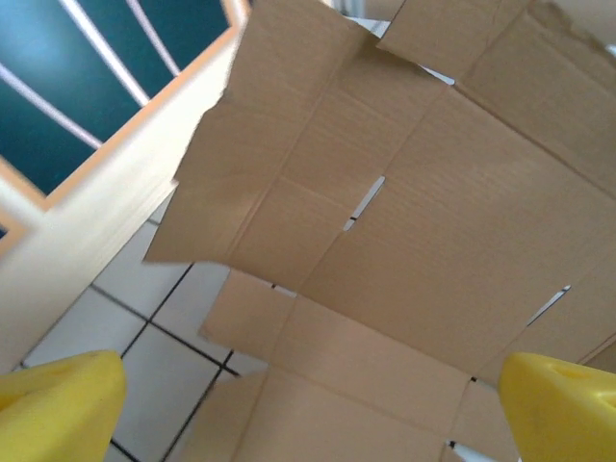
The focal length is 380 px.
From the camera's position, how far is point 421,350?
29.0cm

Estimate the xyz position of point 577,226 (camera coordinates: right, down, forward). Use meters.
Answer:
(0.161, -0.004, 0.224)

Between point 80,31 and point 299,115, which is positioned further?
point 80,31

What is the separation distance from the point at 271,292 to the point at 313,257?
40 millimetres

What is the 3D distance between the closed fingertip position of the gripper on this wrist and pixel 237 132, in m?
0.119

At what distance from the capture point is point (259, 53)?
0.508 feet

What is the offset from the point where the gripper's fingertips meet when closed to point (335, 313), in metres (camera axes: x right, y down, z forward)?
(0.019, 0.022, 0.176)

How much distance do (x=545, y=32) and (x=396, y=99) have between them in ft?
0.225

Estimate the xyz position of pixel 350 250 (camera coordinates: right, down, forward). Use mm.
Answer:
(28, 11, 238)

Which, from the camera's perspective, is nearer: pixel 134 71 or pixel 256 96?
pixel 256 96

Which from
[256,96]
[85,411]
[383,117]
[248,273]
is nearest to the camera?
[85,411]

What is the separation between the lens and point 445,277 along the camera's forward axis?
0.247 m

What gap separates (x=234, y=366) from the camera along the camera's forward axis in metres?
0.351

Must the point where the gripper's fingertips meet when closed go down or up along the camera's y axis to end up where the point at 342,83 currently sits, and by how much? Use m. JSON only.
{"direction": "up", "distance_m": 0.105}

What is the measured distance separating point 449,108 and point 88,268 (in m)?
0.408

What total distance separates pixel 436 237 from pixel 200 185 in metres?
0.141

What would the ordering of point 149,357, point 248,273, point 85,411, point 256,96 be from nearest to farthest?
1. point 85,411
2. point 256,96
3. point 248,273
4. point 149,357

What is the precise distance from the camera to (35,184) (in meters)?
0.348

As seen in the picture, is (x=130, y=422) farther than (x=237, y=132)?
Yes

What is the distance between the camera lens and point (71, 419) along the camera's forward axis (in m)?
0.075

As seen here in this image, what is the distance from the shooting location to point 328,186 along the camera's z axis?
21.3 centimetres

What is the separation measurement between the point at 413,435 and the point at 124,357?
27.8cm

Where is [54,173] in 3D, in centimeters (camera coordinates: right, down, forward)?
(-24.1, -5.7, 36.1)

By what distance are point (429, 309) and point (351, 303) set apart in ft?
0.178

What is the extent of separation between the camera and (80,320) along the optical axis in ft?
1.337

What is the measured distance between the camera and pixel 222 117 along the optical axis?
6.52 inches

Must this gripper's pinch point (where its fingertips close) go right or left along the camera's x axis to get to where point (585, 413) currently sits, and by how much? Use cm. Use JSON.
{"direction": "right", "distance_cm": 4.8}
